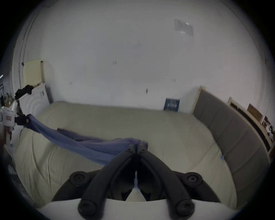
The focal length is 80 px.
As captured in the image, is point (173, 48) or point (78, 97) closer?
point (173, 48)

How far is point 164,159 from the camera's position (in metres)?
0.369

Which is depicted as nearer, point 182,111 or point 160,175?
point 160,175

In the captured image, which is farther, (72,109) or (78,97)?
(78,97)

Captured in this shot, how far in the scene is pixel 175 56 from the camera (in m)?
0.630

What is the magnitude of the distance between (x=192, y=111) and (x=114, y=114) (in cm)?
88.2

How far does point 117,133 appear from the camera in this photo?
0.521 metres

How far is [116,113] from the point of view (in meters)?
0.736

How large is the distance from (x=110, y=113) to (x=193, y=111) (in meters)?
0.914

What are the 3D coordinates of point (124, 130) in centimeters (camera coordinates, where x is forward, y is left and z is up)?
(55.2, 9.2, -14.3)

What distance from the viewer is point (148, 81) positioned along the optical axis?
779mm

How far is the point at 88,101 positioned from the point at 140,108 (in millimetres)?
674

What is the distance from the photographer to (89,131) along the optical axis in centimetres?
50.2

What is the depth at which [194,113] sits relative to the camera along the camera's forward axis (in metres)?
0.777

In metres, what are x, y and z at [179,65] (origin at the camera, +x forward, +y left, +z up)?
(0.671, -0.418, 0.449)

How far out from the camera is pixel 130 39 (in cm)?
57.9

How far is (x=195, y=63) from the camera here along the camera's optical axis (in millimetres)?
627

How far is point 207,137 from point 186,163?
11.86 inches

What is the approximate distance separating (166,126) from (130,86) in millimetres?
518

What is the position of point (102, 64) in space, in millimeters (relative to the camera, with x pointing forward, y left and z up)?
(703, 365, 471)

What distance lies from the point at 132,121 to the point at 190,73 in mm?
776

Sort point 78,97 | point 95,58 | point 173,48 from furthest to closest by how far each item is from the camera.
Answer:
1. point 78,97
2. point 95,58
3. point 173,48

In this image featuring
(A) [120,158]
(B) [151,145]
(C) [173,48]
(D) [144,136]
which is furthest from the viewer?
(C) [173,48]
